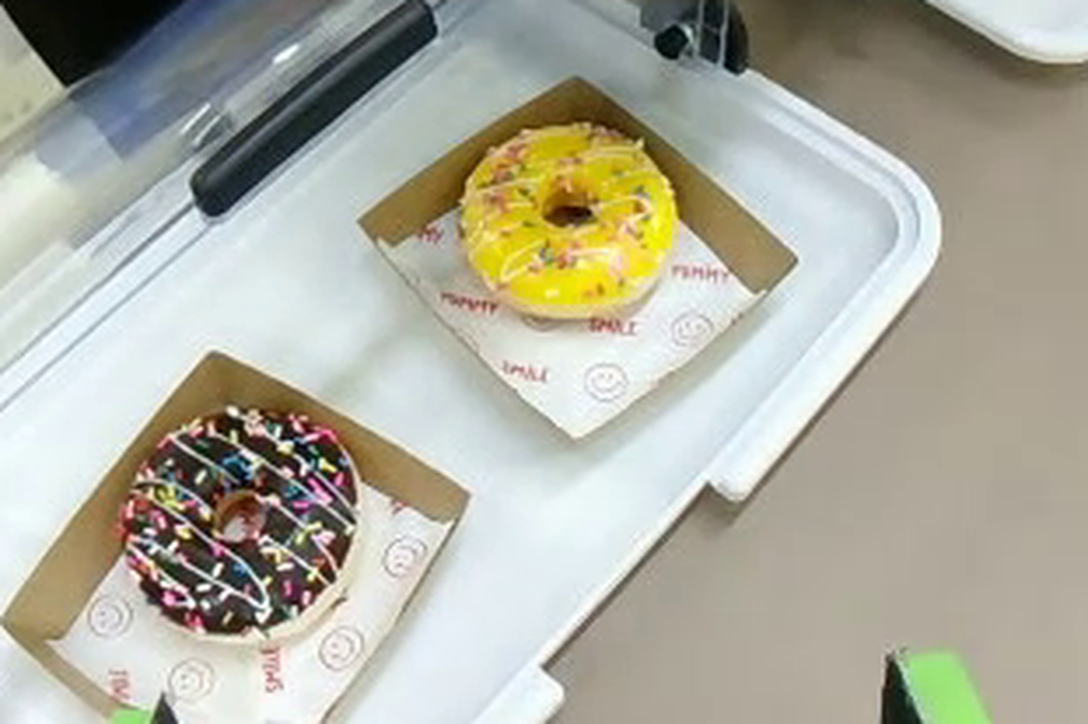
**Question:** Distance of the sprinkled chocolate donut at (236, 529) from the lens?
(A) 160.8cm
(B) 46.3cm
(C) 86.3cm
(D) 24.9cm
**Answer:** B

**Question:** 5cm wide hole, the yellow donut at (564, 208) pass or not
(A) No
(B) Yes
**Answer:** A

